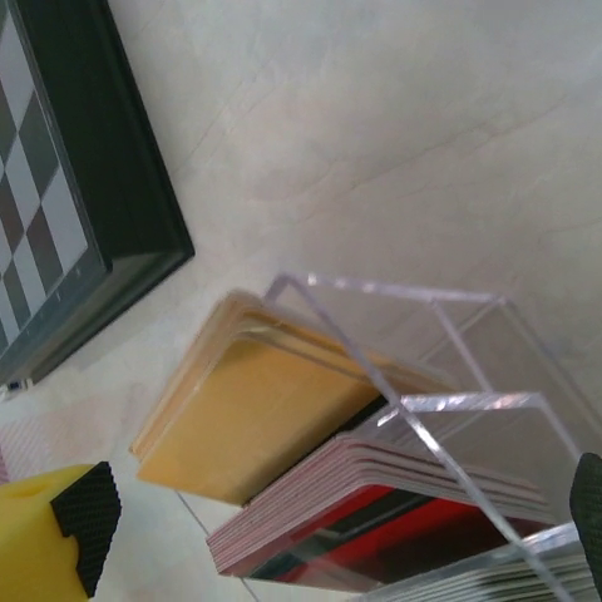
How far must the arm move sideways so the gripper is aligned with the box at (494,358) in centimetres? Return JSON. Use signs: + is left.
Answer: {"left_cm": -4.3}
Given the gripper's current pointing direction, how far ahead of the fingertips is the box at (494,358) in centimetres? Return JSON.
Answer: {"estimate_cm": 5.1}
